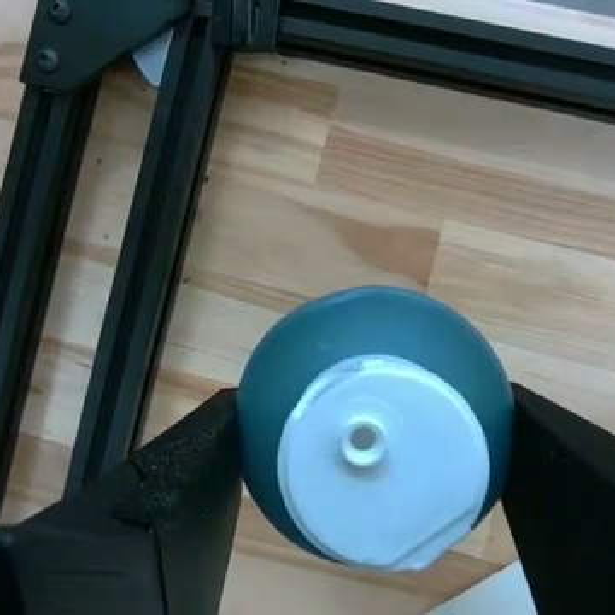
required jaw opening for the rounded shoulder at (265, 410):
0.043 m
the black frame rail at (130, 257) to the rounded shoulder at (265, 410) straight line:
0.150 m
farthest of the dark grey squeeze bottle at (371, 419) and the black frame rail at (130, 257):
The black frame rail
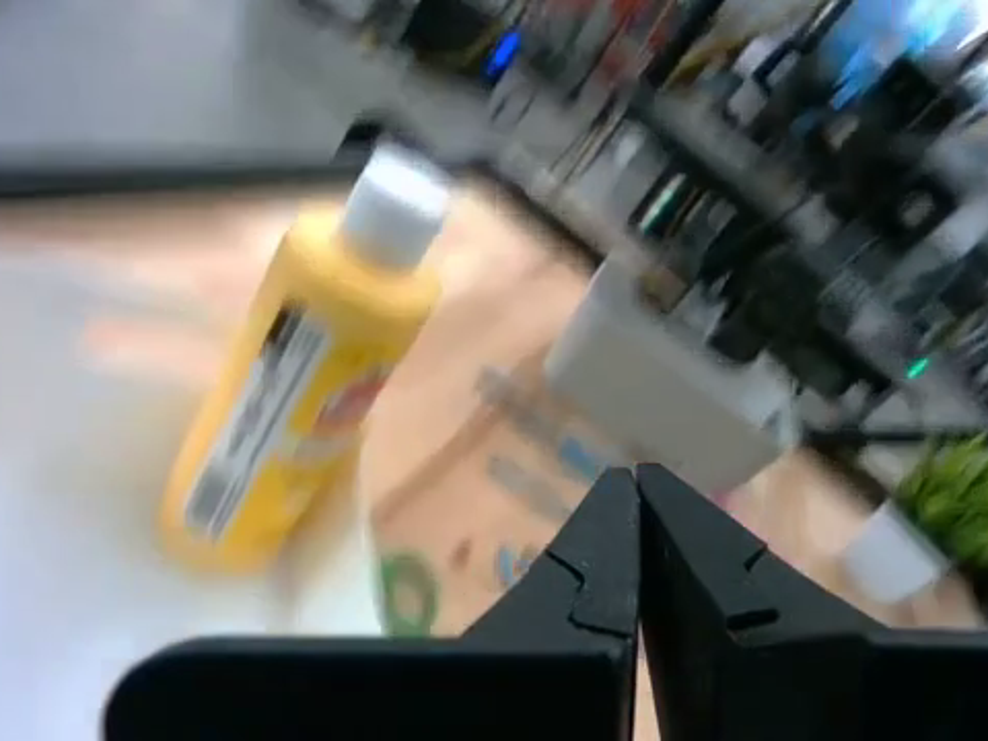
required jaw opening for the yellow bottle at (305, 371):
0.044 m
